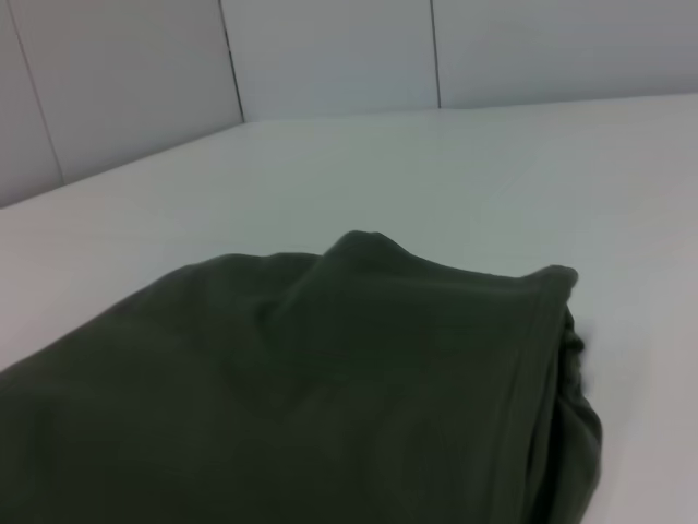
How far is pixel 333,191 from me, looking through this camera? Answer in a sentence. The distance from the camera to pixel 333,191 comes out to 686 millimetres.
What depth does the camera see pixel 381,120 at? Answer in a sentence. The distance between the lens and pixel 381,120 is 1071 millimetres.
Which sits in front relative to the camera, pixel 216,399 or pixel 111,301? Answer in a sentence. Of pixel 216,399 and pixel 111,301, the one in front from the camera's view is pixel 216,399.
Estimate how far from the lens pixel 620,475 is. Answer in a sentence. The distance from the camera to pixel 620,475 comes out to 237 millimetres.
How far from the camera would you say pixel 263,370 is? Answer in a sentence. The image puts pixel 263,370 at a depth of 327 millimetres.
How far from the camera would you say pixel 192,206 is? Answer in a sentence. By my estimate, pixel 192,206 is 725 millimetres from the camera.
